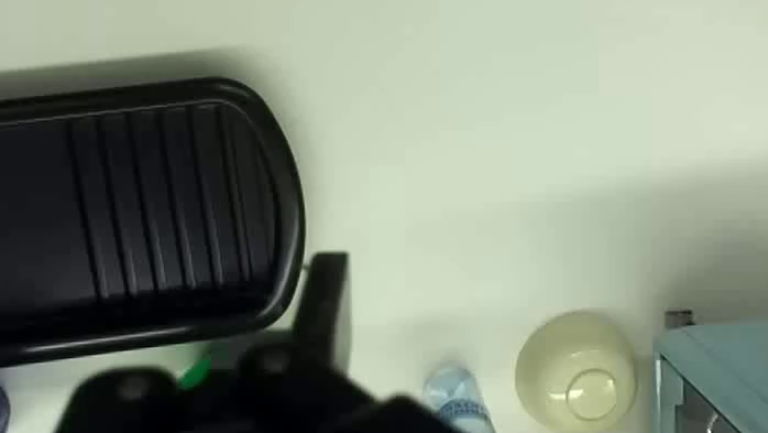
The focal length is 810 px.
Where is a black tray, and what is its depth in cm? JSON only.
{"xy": [69, 226], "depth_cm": 48.7}
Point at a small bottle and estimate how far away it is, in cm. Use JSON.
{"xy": [451, 386], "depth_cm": 50.2}
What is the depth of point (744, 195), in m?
0.529
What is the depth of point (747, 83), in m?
0.516
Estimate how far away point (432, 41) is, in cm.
49.3
